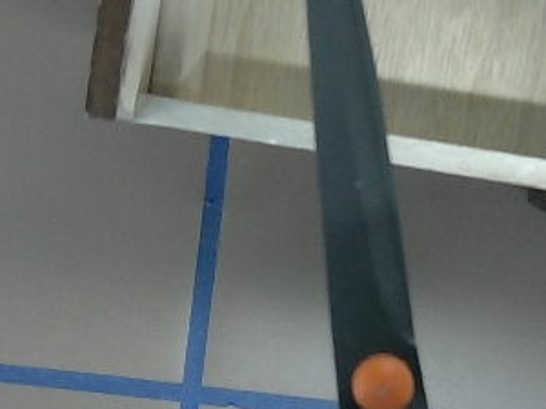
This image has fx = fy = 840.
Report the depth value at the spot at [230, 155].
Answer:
16.9 in
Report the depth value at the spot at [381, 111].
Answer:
5.6 in
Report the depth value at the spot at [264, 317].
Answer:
17.3 in
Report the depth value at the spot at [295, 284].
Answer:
17.2 in
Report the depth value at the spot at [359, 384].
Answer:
5.4 in
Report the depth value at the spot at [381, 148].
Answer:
5.6 in
